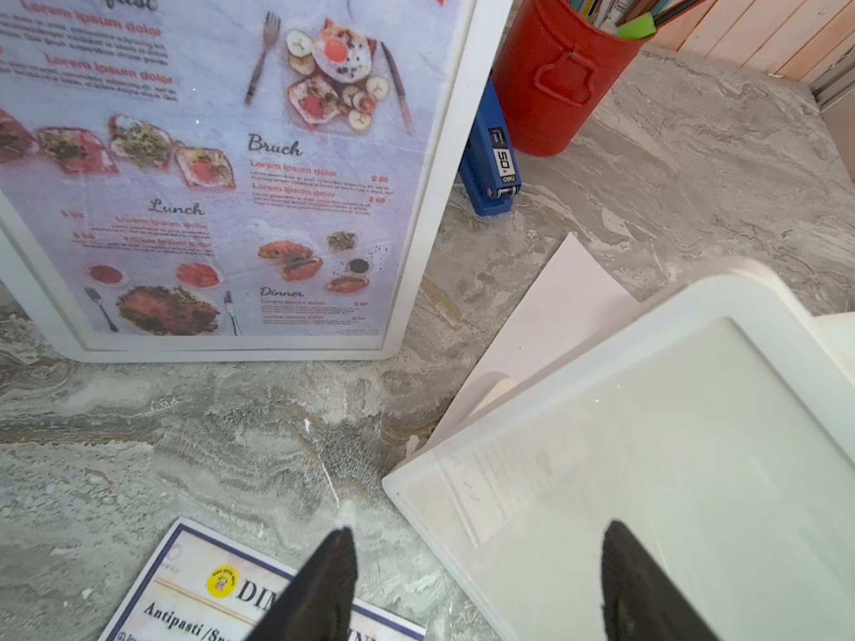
- the red pencil cup from gripper fingertips (m): 0.288
- fingertip-to-white menu holder @ column 739, row 424 displacement (m; use signs: + is left and up and forward): -0.068, 0.010, 0.024
- the special menu sheet @ column 190, row 68 separation from fingertips (m): 0.142
